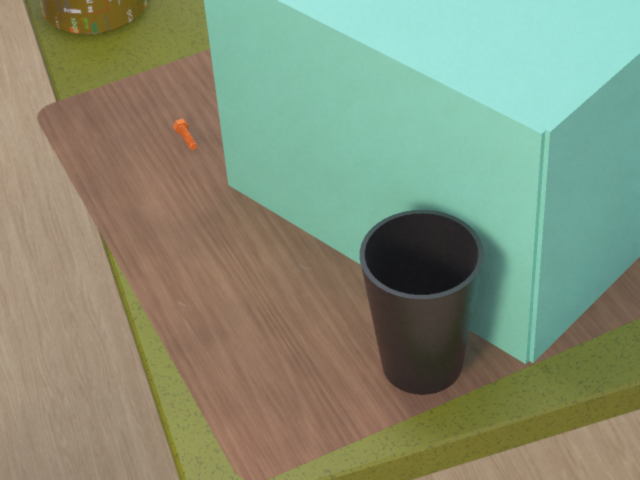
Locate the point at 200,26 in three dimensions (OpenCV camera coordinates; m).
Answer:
(-0.095, -0.170, 1.204)

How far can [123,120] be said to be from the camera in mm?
1127

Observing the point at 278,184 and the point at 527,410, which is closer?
the point at 527,410

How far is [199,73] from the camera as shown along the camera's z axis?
1.16 m

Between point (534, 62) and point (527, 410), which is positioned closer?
point (534, 62)

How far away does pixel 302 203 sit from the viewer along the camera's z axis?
1.02 metres

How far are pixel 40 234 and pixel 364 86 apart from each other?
1551 mm

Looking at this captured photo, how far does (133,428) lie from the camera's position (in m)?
2.09

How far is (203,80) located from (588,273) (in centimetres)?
36.2

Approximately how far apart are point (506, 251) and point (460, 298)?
47 millimetres

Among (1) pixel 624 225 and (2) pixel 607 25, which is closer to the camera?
(2) pixel 607 25

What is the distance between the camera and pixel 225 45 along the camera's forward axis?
0.97 m

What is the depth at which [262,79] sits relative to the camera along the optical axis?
96.3cm

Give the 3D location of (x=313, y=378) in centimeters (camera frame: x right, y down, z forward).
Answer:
(-0.4, 8.7, 94.3)

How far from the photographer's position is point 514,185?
0.85 meters

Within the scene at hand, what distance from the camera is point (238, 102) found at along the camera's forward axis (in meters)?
1.00

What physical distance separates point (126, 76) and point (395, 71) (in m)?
0.36
